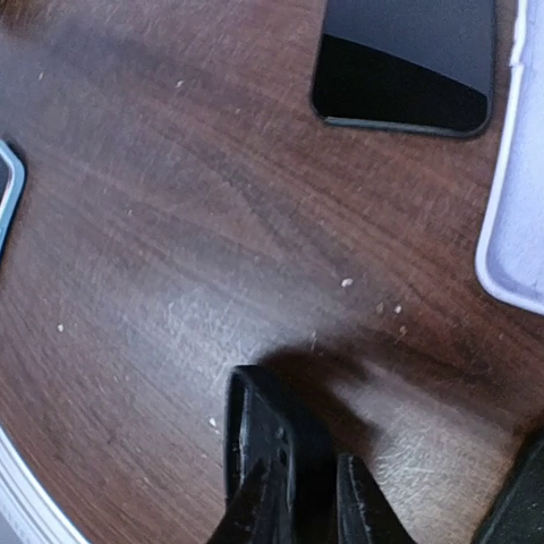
### Would a gripper starting at the left edge of the image have more or less risk of hitting the phone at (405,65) than one at the right edge?
Less

### Which side edge of the image, right or left, would the phone reach first if pushed sideways along the shortest route out?
Right

